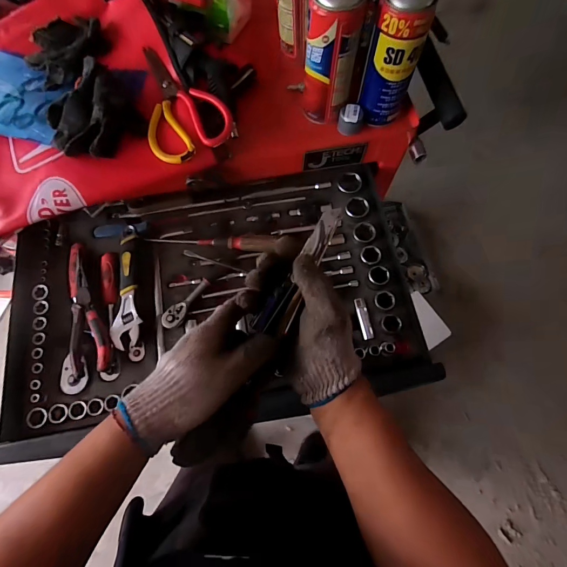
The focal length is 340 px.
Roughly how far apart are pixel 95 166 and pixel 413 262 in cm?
136.5

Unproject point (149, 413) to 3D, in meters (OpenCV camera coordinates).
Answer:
(-0.110, 0.107, 0.280)

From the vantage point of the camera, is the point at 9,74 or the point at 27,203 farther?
the point at 9,74

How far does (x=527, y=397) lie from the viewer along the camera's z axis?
5.604ft

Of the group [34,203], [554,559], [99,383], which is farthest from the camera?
[554,559]

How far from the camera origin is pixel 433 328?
125.6 centimetres

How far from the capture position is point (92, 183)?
465mm

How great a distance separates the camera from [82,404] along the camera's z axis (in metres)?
0.467

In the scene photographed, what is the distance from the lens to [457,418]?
4.844 ft

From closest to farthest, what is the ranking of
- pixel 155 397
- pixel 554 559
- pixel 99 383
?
pixel 155 397, pixel 99 383, pixel 554 559

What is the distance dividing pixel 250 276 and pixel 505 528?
1545 mm

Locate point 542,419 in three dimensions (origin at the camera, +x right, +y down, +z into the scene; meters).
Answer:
(1.237, 0.651, 1.629)

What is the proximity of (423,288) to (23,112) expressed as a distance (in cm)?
144.5

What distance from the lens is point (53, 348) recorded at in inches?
19.47

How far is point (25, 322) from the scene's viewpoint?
19.32 inches

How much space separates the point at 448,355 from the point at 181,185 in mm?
1417

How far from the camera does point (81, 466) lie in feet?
0.851

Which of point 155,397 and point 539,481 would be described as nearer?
point 155,397

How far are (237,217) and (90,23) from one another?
353mm

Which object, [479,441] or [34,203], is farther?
[479,441]

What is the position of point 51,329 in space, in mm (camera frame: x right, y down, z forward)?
(-341, 68, 501)

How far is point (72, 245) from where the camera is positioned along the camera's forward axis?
1.807 feet

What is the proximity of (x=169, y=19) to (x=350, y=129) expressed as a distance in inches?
12.78
